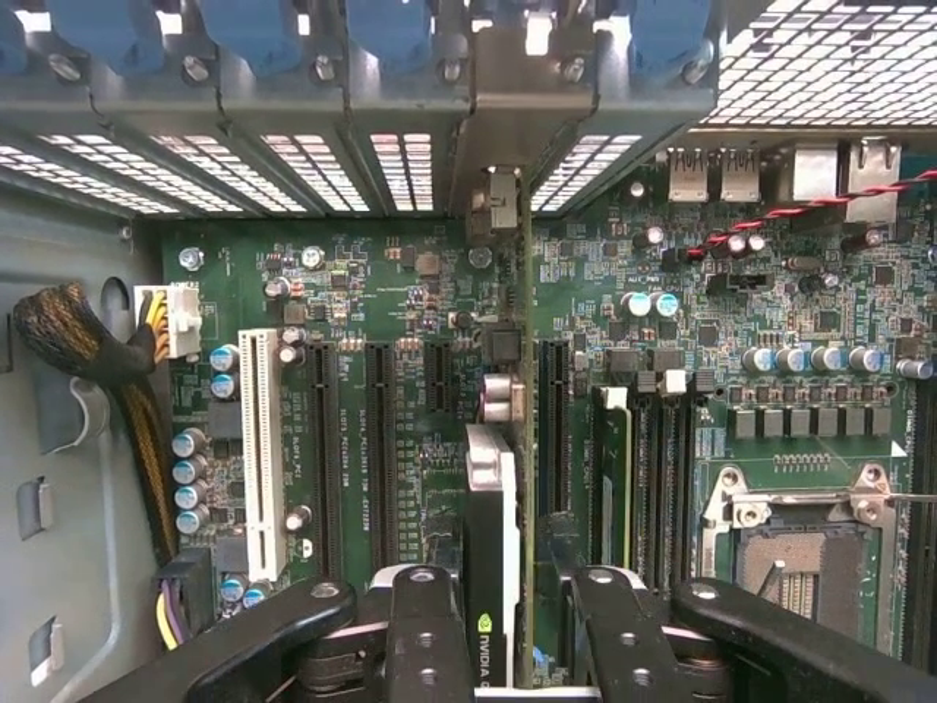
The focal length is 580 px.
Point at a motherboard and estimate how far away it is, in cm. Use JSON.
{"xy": [723, 410], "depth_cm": 21.3}
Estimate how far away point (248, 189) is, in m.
0.154
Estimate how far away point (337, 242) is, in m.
0.202
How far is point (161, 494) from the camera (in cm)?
19.7
